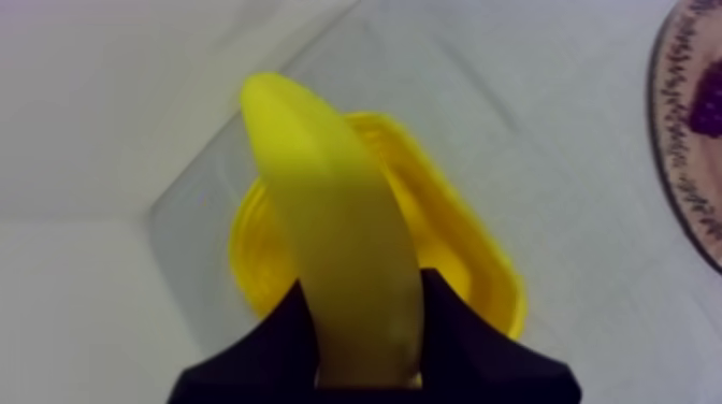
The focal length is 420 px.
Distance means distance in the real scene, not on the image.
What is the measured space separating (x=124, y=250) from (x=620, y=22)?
2.160 feet

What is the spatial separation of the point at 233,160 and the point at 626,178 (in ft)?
1.417

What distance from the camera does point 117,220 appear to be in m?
0.517

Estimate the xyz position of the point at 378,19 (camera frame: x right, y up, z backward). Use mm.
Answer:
(20, 200, -419)

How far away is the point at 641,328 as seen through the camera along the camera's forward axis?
317 millimetres

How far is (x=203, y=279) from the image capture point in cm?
50.5

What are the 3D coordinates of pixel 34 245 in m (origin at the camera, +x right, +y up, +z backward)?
(-0.397, -0.050, -0.389)

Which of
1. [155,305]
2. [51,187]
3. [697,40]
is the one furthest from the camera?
[155,305]

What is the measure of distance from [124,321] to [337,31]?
43.5cm

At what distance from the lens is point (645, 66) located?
0.316 m

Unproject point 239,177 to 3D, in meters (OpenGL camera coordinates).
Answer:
(-0.145, 0.032, -0.482)

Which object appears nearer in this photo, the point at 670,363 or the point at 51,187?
the point at 670,363

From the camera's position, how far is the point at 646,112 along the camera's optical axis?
0.318 m

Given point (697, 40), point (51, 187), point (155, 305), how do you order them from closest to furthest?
point (697, 40)
point (51, 187)
point (155, 305)

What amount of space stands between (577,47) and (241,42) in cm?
33.7

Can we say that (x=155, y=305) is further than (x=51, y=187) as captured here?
Yes

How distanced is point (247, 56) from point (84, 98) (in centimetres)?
17.9

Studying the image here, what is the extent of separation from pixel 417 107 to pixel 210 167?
26.8 cm

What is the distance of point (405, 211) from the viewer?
1.334 ft

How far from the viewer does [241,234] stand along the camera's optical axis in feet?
1.150

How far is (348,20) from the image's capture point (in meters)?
0.431

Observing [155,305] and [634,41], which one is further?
[155,305]

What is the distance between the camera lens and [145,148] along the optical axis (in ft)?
1.445
